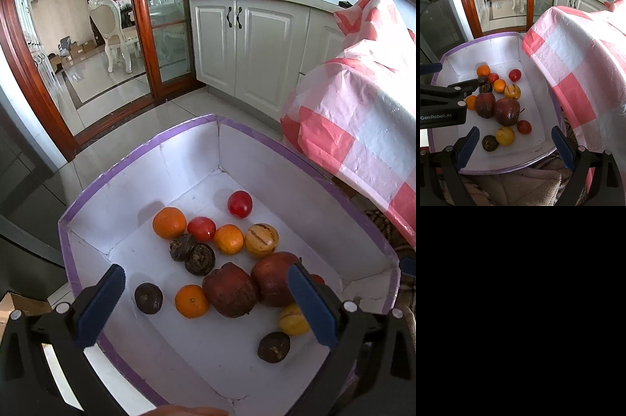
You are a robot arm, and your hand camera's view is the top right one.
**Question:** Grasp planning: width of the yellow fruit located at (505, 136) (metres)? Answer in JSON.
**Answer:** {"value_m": 0.043}

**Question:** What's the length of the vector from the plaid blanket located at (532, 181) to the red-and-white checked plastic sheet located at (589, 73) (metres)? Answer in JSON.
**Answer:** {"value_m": 0.195}

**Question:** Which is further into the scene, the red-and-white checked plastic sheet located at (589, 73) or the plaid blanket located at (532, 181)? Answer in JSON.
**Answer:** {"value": "plaid blanket"}

